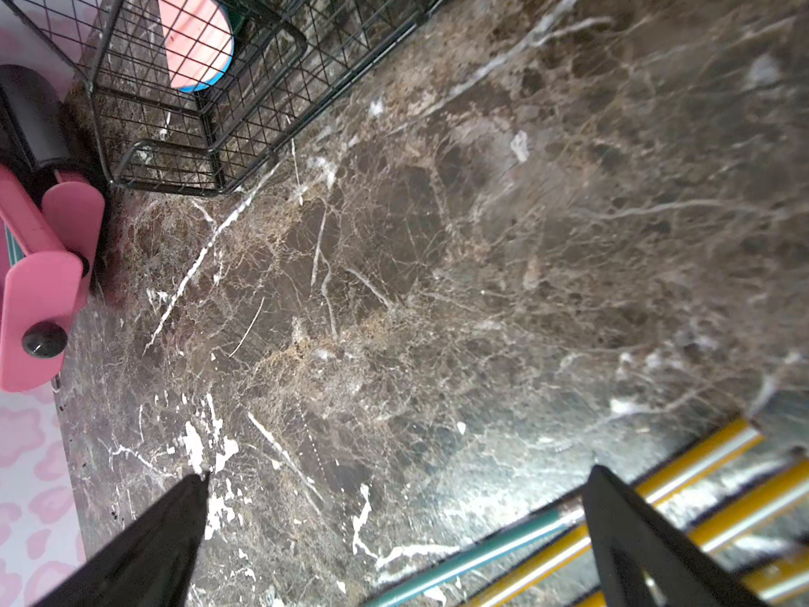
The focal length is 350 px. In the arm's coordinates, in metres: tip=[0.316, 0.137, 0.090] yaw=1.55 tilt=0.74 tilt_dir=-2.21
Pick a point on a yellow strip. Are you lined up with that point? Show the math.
Yellow strip: at (738, 438)
Where the gripper would land, going straight down: (494, 406)
Offset right in the picture ≈ 0.077 m
Offset up in the picture ≈ 0.010 m (as if seen from straight overhead; perspective puts the point's pixel below the landing spot)
Picture right, in the arm's axes = (cos(yaw), sin(yaw)) = (cos(1.55), sin(1.55)) = (0.021, 1.000)
Picture up, in the arm's axes = (-sin(yaw), cos(yaw)) = (-1.000, 0.021)
Move = offset right × picture right + offset up × picture up = 0.077 × (0.021, 1.000) + 0.010 × (-1.000, 0.021) = (-0.008, 0.077) m
Target = tip + move = (0.316, 0.137) + (-0.008, 0.077) = (0.308, 0.214) m
Length of the move = √((-0.008)² + 0.077²) = 0.077 m
Lined up (within 0.02 m)? 0.077 ≥ 0.02, so no
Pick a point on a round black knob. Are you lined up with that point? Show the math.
Round black knob: at (43, 341)
Where the gripper would land, going straight down: (494, 406)
Offset right in the picture ≈ -0.376 m
Offset up in the picture ≈ -0.006 m (as if seen from straight overhead; perspective puts the point's pixel above the landing spot)
Picture right, in the arm's axes = (cos(yaw), sin(yaw)) = (cos(1.55), sin(1.55)) = (0.021, 1.000)
Picture up, in the arm's axes = (-sin(yaw), cos(yaw)) = (-1.000, 0.021)
Move = offset right × picture right + offset up × picture up = -0.376 × (0.021, 1.000) + (-0.006) × (-1.000, 0.021) = (-0.002, -0.376) m
Target = tip + move = (0.316, 0.137) + (-0.002, -0.376) = (0.314, -0.239) m
Length of the move = √((-0.002)² + (-0.376)²) = 0.376 m
Lined up (within 0.02 m)? 0.376 ≥ 0.02, so no
